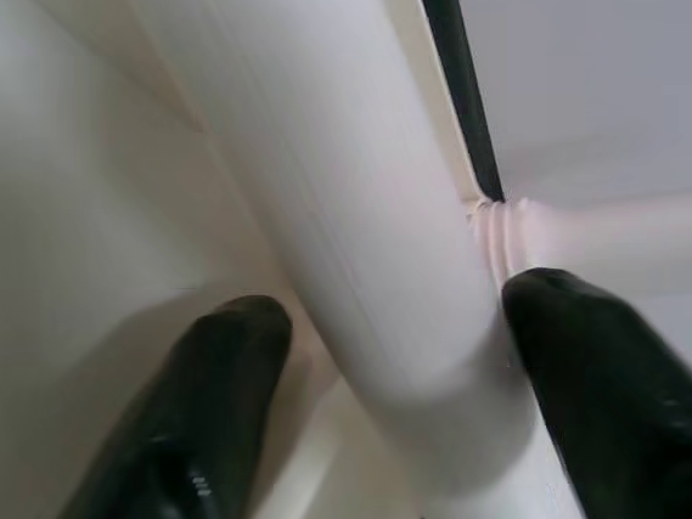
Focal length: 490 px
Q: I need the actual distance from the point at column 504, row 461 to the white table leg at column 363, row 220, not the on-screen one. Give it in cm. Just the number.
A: 4.9
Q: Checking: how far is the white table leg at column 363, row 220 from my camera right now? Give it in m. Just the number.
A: 0.074
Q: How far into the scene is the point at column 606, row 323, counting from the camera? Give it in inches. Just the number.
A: 2.7
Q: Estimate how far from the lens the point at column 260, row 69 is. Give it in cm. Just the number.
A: 6.6
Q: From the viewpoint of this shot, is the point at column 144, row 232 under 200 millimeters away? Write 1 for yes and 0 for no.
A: 1
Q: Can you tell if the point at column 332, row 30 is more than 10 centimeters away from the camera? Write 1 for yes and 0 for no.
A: 0
